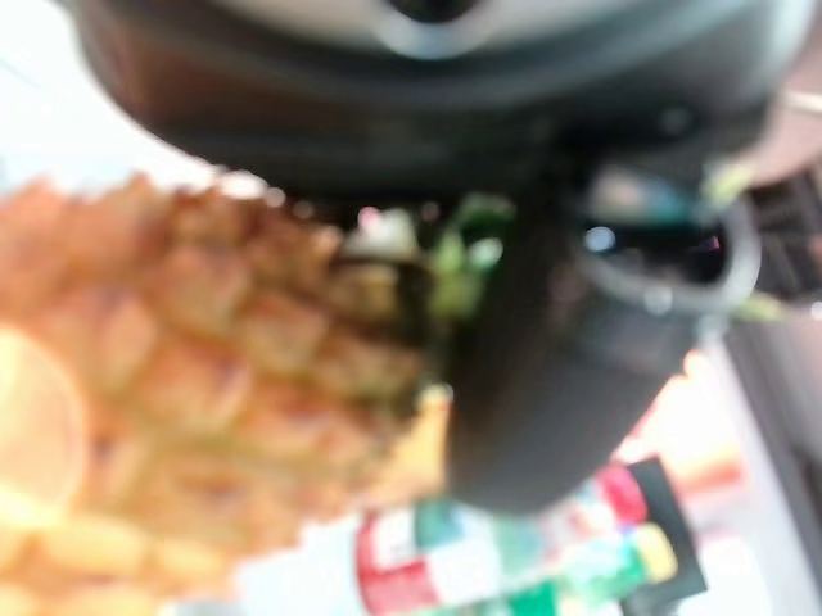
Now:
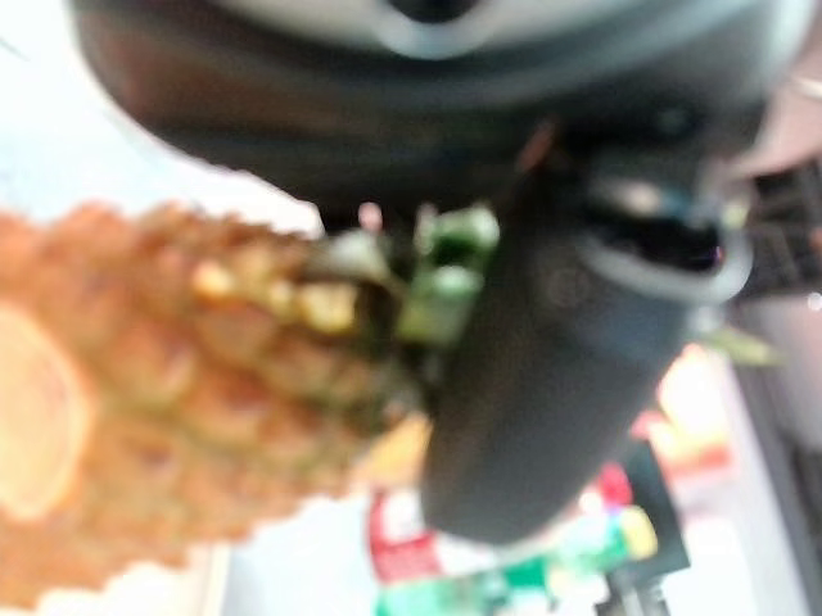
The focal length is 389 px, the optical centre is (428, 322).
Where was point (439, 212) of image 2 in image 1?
on the gripper
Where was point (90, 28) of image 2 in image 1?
on the gripper
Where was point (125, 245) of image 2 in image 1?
moved
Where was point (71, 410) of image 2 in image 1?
moved
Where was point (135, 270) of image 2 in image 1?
moved
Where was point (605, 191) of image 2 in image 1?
moved
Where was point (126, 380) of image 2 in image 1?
moved
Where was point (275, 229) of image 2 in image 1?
moved
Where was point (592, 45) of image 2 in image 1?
on the gripper
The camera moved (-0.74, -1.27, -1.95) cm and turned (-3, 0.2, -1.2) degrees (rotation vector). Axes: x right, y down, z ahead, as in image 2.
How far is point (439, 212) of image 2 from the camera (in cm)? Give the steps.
Same point in image 1: it moves with the camera, so can't triangulate
Depth by eye ~ 7.9 cm
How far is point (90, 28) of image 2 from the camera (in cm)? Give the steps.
Same point in image 1: it moves with the camera, so can't triangulate
Depth by eye ~ 4.1 cm
